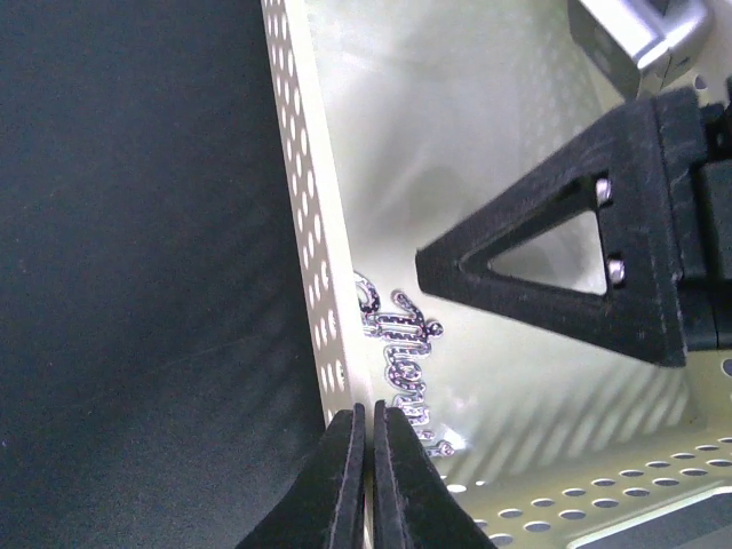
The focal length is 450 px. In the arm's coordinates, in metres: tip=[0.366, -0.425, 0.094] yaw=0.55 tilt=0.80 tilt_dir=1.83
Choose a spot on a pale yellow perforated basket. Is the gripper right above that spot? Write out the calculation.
Pale yellow perforated basket: at (418, 105)
Where the gripper would land: (311, 428)
Offset right in the picture ≈ 0.044 m
Offset up in the picture ≈ 0.149 m
Picture right, in the arm's axes = (cos(yaw), sin(yaw)) = (cos(0.55), sin(0.55)) = (0.853, 0.523)
Picture up, in the arm's axes = (-sin(yaw), cos(yaw)) = (-0.523, 0.853)
Move = offset right · picture right + offset up · picture up = 0.044 · (0.853, 0.523) + 0.149 · (-0.523, 0.853) = (-0.040, 0.150) m
Goal = tip + move = (0.366, -0.425) + (-0.040, 0.150) = (0.326, -0.275) m
Length of the move = √((-0.040)² + 0.150²) = 0.155 m
Lined up (within 0.02 m)? 0.155 ≥ 0.02, so no
